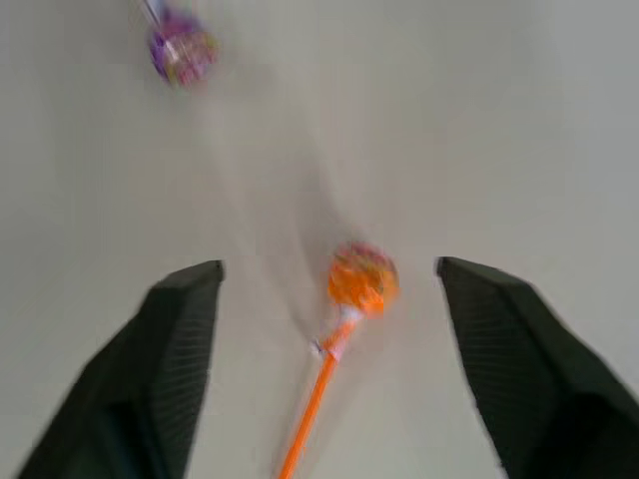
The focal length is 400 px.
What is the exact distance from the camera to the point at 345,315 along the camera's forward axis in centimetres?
13.6

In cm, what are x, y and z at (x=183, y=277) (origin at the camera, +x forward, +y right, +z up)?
(8.4, -2.8, -0.8)

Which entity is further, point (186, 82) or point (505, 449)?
point (186, 82)

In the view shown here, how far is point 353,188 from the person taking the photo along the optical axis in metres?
0.149

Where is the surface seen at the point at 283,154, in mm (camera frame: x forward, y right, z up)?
(151, -12, 33)

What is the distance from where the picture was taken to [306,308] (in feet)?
0.452

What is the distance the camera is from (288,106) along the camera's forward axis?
0.506 feet

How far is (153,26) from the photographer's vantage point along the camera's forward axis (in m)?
0.150

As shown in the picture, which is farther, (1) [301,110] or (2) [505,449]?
(1) [301,110]

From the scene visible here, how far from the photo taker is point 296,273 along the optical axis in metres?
0.142

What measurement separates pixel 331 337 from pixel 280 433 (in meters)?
0.034

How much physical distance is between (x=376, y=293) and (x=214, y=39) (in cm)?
11.8

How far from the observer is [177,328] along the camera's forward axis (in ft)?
0.226

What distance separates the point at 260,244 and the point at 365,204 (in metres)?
0.042

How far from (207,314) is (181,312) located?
14 mm

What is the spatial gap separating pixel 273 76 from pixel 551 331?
0.436ft

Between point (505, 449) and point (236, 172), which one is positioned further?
point (236, 172)

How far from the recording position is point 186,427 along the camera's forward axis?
0.071 meters

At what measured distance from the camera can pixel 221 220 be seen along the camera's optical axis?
0.468 ft

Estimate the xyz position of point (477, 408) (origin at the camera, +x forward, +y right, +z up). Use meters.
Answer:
(0.080, 0.034, -0.035)

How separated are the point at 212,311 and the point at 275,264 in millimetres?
56
